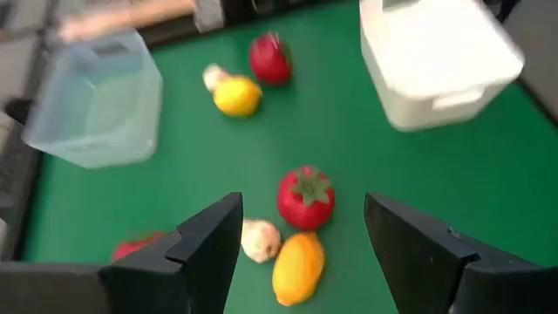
[request] What is the projected distance from the fingertips to the yellow lemon at (301, 258) along the approach direction?
[reply] Approximately 5.4 inches.
[request] Please state the horizontal and vertical adjustment that aligns the gripper's axis with the white garlic bulb at (260, 241).
[reply] Left: 1.3 inches, down: 5.2 inches.
[request] What's the planar correction from the current tool axis to the white bin at (442, 56)?
[reply] Right: 7.1 inches, up: 2.3 inches.
[request] Estimate the vertical offset, in the tool frame, from the end-effector axis to the yellow lemon at (301, 258).
[reply] Down: 5.3 inches.
[request] How long is a straight line from the fingertips to the red fruit at (307, 193)?
[reply] Approximately 7.5 inches.
